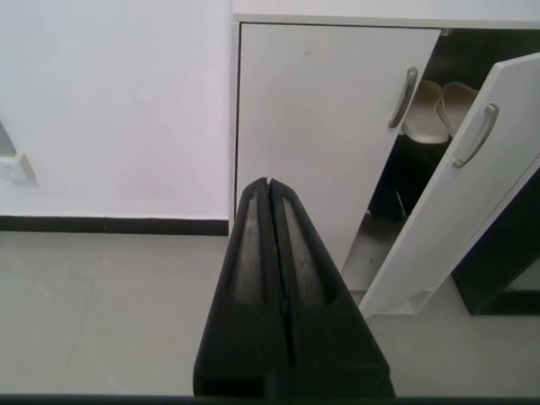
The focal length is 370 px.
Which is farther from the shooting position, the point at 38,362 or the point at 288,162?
the point at 38,362

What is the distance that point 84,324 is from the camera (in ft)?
3.319

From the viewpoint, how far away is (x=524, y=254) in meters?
0.937

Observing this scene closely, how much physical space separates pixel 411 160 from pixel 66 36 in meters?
0.850

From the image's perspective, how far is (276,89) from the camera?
0.533m

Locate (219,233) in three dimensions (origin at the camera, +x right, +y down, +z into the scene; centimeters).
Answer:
(-17.4, 10.5, 124.7)

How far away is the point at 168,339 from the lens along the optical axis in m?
1.013

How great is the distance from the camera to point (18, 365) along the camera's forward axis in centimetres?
92.2

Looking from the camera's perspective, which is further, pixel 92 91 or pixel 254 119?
pixel 92 91

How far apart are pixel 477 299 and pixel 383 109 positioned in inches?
31.34

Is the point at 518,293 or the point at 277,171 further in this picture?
the point at 518,293

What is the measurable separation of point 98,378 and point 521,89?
1.079 metres

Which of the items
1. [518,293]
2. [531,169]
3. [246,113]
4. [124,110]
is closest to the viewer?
[246,113]

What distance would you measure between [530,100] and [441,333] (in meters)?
0.797

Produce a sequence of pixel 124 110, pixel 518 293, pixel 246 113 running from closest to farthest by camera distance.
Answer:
pixel 246 113, pixel 124 110, pixel 518 293

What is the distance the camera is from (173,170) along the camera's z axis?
3.434 feet

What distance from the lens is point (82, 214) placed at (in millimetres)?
1155

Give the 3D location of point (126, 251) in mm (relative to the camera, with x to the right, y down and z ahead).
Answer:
(-478, 162, 1181)

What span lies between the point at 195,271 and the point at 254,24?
2.816 ft

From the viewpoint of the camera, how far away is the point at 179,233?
48.68 inches

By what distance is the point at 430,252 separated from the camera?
79.4 centimetres

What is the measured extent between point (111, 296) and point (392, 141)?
2.963 ft

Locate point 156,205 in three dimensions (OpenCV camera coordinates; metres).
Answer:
(-0.364, 0.009, 1.149)
